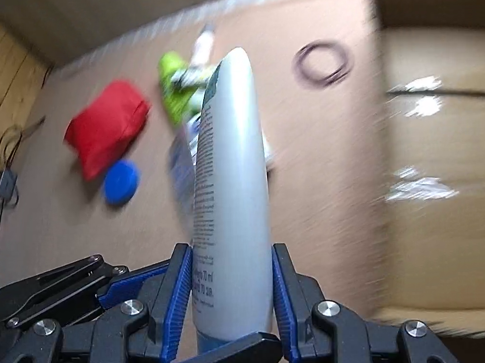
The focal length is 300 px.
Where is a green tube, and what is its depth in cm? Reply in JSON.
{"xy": [175, 83], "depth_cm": 31.5}
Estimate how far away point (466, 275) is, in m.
0.140
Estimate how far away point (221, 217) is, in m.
0.087
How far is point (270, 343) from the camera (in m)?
0.067
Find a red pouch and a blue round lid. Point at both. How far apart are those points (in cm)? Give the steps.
Red pouch: pixel (108, 127), depth ~ 33.0 cm
Blue round lid: pixel (121, 181), depth ~ 32.0 cm
Offset across the image ~ 6.9 cm
Depth offset = 33.0 - 32.0 = 1.0 cm
Distance = sqrt(offset across the image**2 + depth offset**2) = sqrt(6.9**2 + 1.0**2) = 7.0 cm
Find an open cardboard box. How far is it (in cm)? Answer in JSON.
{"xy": [467, 179], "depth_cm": 16.0}
